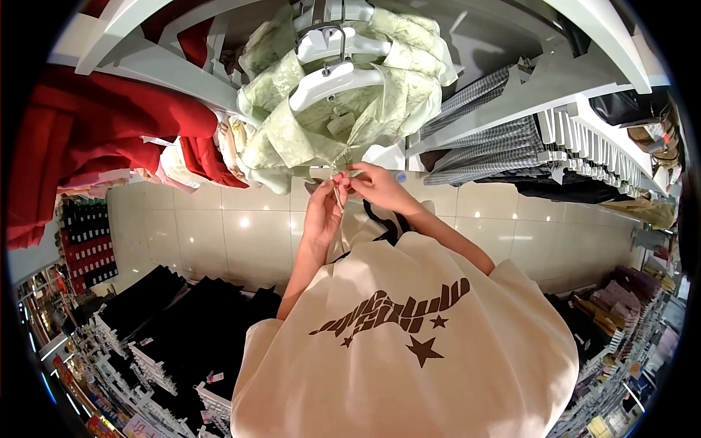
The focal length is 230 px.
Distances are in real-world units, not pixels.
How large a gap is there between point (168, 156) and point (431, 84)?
85.3cm

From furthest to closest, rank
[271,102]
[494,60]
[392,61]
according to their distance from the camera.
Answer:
1. [494,60]
2. [271,102]
3. [392,61]

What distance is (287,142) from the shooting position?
1.075 ft

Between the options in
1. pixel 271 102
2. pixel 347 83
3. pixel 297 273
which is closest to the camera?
pixel 347 83

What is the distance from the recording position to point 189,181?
72.0cm

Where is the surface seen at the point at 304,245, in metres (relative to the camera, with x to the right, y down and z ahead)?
(-0.105, 0.046, 0.456)

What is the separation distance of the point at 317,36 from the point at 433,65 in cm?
28.2

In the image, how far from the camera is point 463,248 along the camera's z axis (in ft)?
1.374

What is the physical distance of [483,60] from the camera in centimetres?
57.5

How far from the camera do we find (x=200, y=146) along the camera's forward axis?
1.694 feet

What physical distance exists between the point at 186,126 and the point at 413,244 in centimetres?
42.7

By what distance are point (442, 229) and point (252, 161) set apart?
0.372m

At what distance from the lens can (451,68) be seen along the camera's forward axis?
39.7 cm

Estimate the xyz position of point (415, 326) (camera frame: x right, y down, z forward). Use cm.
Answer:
(7.5, 12.9, 25.2)

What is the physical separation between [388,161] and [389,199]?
972 mm

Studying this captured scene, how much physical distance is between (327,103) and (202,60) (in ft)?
0.815

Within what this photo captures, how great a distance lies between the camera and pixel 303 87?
0.242 m

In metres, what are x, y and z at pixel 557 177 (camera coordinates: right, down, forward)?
(0.612, -0.139, 0.463)

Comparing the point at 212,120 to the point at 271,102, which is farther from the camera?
the point at 271,102

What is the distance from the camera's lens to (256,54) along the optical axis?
1.010ft

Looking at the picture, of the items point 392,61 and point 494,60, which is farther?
point 494,60

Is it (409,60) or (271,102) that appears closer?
(409,60)

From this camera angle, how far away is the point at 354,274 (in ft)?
1.135
